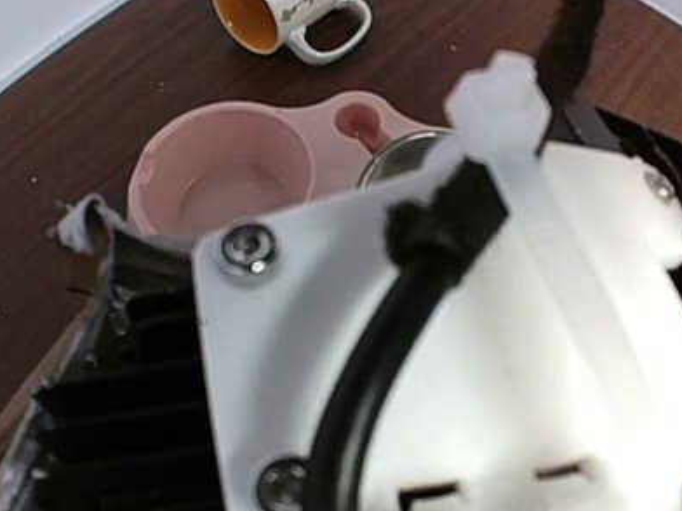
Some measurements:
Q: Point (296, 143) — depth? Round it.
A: About 0.41 metres.
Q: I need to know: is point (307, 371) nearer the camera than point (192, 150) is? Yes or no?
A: Yes.
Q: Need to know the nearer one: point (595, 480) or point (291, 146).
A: Point (595, 480).
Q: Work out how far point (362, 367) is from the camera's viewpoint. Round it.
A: About 0.06 metres.
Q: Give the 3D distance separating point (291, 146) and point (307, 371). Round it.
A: About 0.37 metres.
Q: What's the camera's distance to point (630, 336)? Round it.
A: About 0.07 metres.
